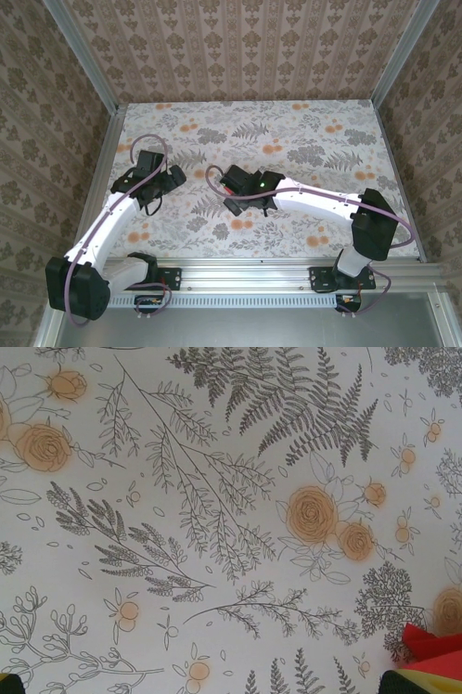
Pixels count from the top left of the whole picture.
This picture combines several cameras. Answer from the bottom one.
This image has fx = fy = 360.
| lateral move to align with the red paper at pixel (448,657) (inches) | 7 right |
| the red paper at pixel (448,657) forward offset from the fingertips along the tool axis (inches) | 5 |
